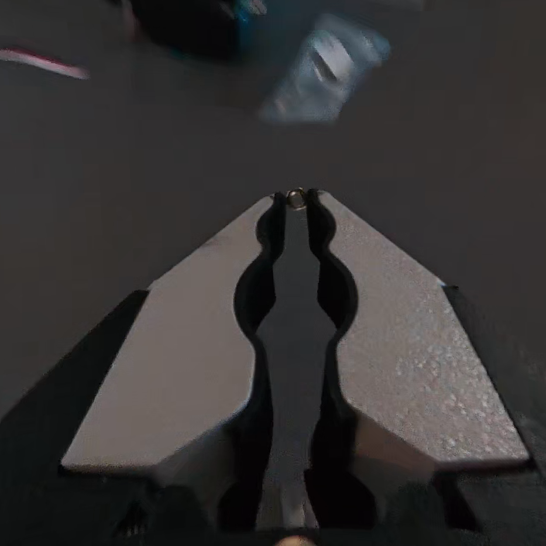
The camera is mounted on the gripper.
Of pixel 107,444 and pixel 399,121, the camera is farther from pixel 399,121.
Measured in 3D, the distance from pixel 6,305 to pixel 188,289 is 5.7 inches.
The camera is separated from pixel 6,305 by 8.1 inches.
Relative to the camera, pixel 510,240 sits at a depth of 7.6 inches.
From the lens, pixel 188,289 is about 3.8 inches away.
The distance of pixel 46,7 from pixel 399,121 is about 7.1 inches.
